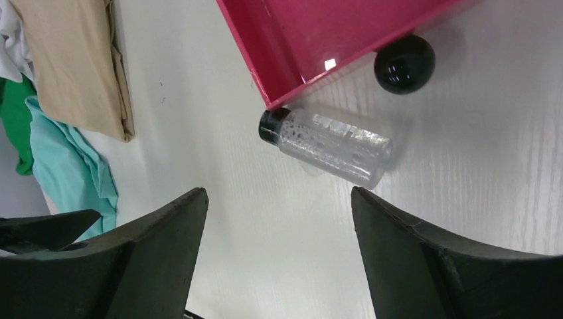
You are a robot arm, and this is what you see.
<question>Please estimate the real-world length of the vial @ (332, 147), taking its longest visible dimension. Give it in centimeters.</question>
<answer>9.1 centimeters</answer>
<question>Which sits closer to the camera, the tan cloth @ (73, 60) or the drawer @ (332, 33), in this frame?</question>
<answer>the drawer</answer>
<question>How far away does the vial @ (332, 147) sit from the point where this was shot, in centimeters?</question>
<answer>18.8 centimeters</answer>
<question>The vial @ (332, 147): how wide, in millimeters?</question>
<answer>34 millimeters</answer>
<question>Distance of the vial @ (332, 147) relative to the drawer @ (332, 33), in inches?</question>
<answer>3.0 inches</answer>
